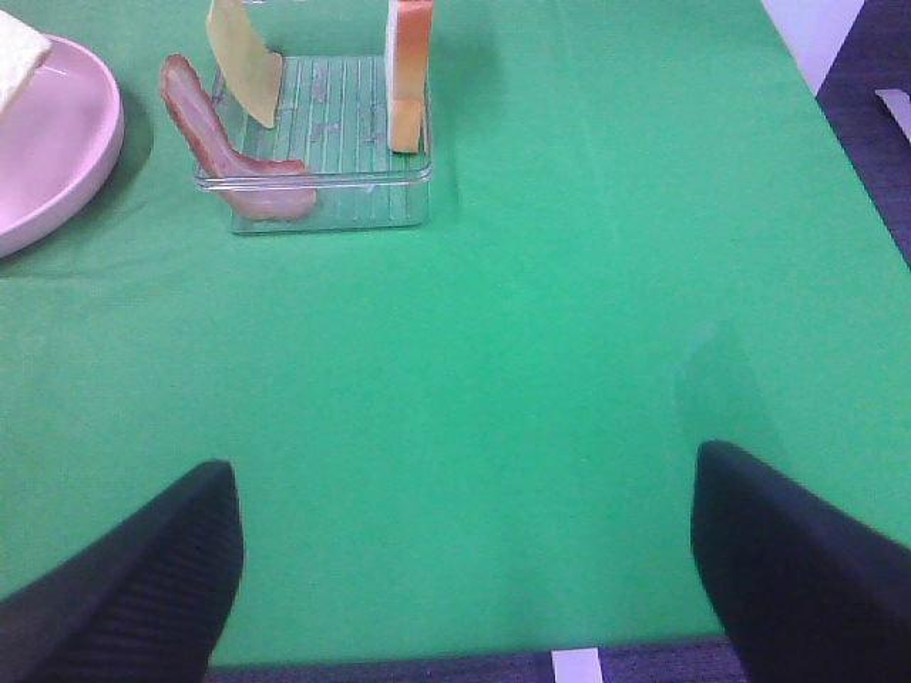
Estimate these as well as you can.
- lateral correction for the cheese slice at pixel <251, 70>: left
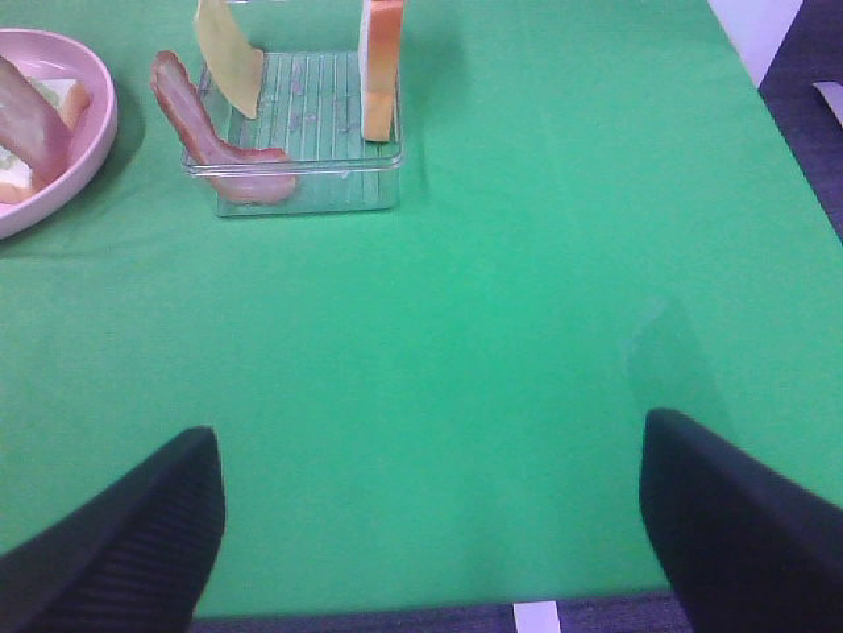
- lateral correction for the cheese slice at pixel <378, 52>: left
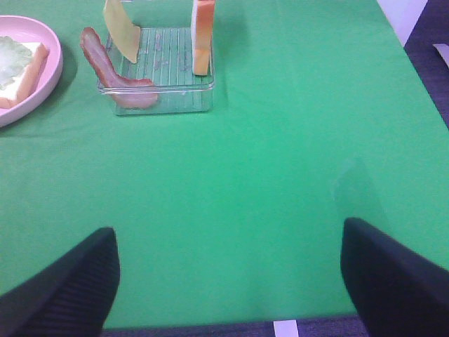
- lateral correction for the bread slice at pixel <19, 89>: left
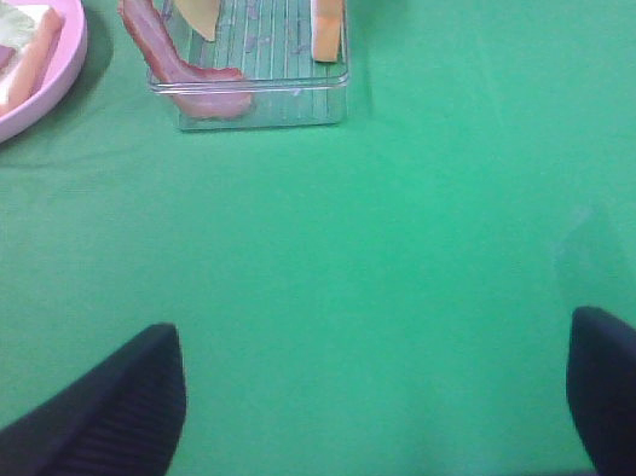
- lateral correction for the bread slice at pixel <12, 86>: left
